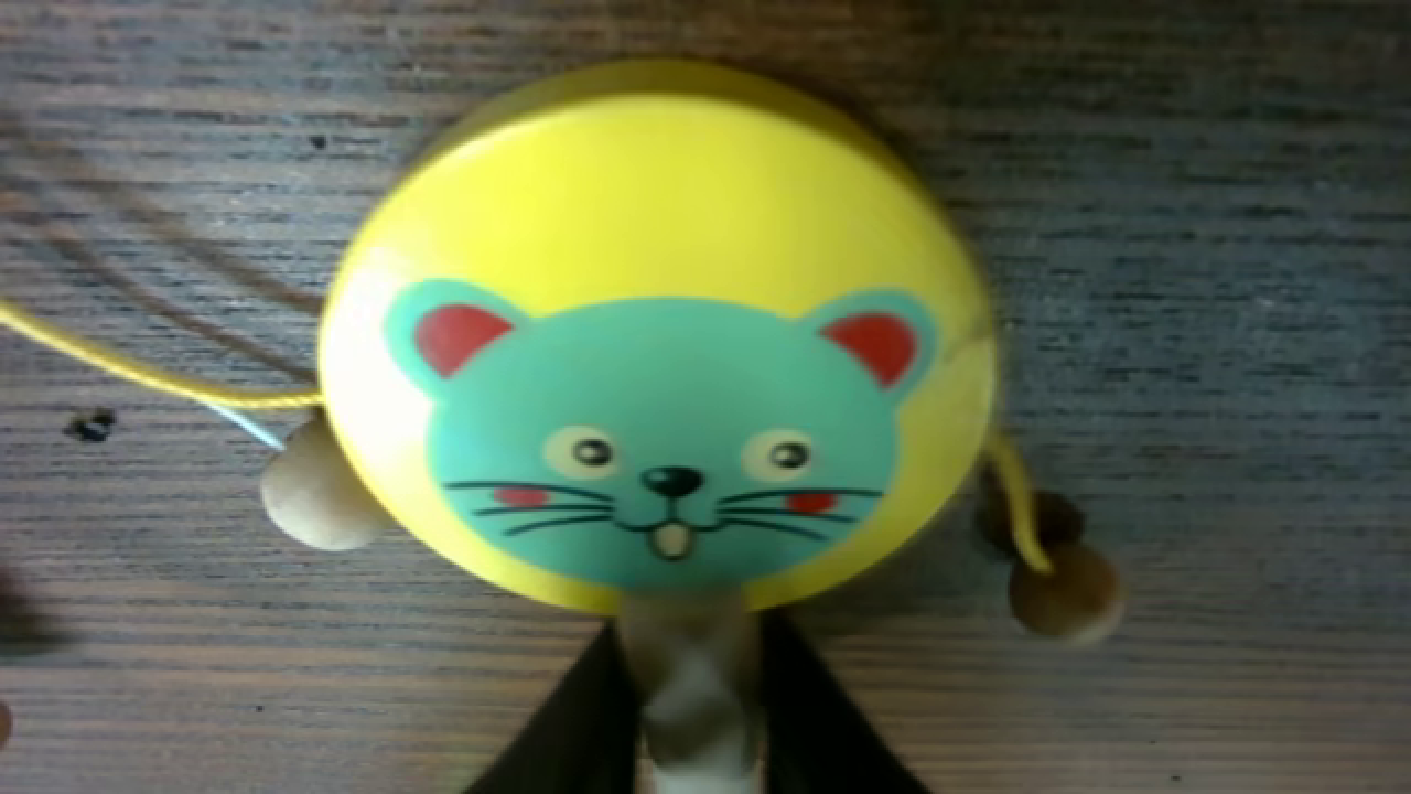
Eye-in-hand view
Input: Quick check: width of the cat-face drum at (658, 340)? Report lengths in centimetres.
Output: about 4.5 cm
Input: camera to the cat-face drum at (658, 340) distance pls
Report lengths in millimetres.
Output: about 47 mm
